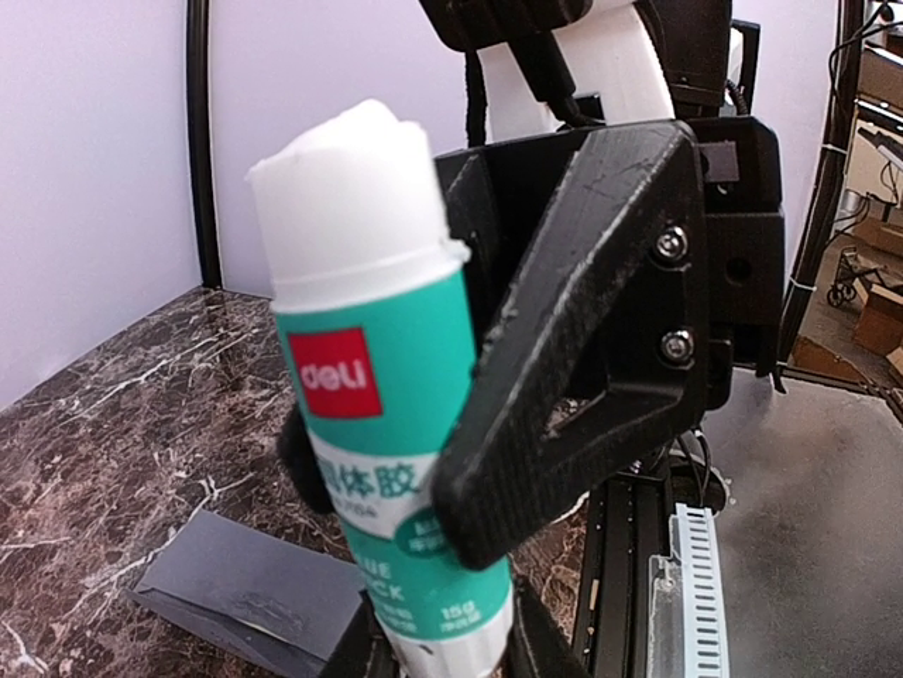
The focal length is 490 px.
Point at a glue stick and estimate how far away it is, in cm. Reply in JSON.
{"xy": [361, 253], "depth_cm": 4.7}
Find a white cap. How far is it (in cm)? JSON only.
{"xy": [349, 198], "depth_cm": 4.5}
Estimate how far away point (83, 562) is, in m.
0.305
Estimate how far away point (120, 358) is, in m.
0.591
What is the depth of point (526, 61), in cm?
9.9
